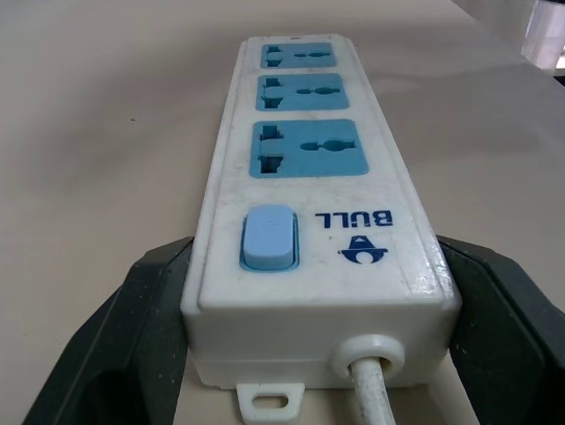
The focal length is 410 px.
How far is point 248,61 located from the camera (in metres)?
0.18

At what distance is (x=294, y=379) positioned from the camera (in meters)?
0.10

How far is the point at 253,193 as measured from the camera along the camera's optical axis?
0.11 m

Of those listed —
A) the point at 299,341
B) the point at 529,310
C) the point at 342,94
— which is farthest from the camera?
the point at 342,94

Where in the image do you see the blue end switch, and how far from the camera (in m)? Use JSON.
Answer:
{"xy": [268, 236], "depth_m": 0.090}

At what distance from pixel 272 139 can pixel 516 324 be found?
0.09 metres

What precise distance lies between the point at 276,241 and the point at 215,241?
1.5 cm

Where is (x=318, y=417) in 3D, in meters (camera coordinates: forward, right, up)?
(0.098, 0.009, -0.049)

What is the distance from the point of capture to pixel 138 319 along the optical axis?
0.07m

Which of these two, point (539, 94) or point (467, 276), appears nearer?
point (467, 276)

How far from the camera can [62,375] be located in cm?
6.0

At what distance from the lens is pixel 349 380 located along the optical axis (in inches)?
3.68

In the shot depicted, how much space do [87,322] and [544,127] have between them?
21.7cm

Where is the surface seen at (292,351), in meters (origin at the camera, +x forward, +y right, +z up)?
(0.088, 0.002, -0.030)

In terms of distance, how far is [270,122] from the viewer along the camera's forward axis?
0.14 meters

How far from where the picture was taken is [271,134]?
137 millimetres

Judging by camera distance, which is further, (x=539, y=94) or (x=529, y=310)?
(x=539, y=94)

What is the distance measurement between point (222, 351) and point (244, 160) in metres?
0.06
